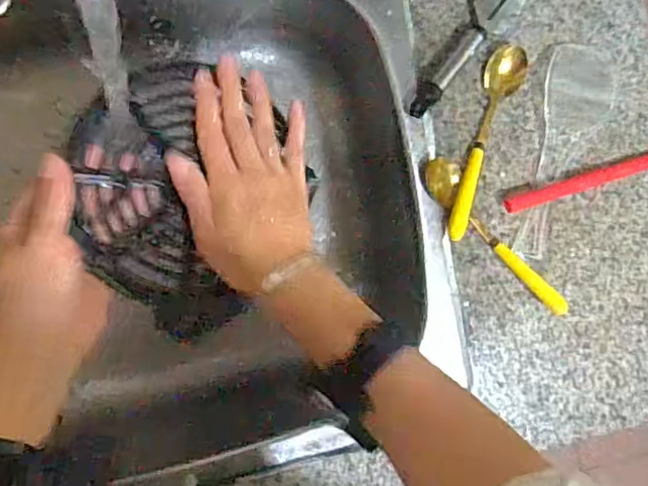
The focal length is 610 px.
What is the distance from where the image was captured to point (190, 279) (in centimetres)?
42.3

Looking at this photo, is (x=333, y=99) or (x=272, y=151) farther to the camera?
(x=333, y=99)

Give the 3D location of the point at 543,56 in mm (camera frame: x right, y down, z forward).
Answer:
(197, -167, 532)

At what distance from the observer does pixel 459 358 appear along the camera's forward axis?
0.54 meters

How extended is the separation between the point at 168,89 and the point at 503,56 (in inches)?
11.17

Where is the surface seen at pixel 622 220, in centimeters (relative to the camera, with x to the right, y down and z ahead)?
(27.3, -2.2, 55.7)

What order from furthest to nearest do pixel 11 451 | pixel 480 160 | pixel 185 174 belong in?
pixel 480 160 > pixel 185 174 > pixel 11 451

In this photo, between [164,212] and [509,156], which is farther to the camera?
[509,156]

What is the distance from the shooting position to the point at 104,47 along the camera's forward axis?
1.270 ft

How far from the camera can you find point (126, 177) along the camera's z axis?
15.73 inches

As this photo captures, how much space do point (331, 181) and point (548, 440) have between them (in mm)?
320

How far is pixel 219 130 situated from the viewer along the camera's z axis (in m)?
0.41

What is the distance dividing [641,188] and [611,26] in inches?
5.92

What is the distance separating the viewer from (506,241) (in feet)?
1.76

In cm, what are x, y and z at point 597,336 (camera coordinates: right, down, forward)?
(24.8, 8.3, 56.2)

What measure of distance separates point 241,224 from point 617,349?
0.38m

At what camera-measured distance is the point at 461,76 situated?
52.1 centimetres

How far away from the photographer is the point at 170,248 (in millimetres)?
417

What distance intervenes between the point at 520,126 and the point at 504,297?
0.15 metres

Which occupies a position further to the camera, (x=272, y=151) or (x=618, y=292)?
(x=618, y=292)

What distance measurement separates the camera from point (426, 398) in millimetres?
363

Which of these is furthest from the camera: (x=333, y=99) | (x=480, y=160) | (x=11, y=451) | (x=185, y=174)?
(x=333, y=99)

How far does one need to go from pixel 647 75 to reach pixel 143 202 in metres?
0.46
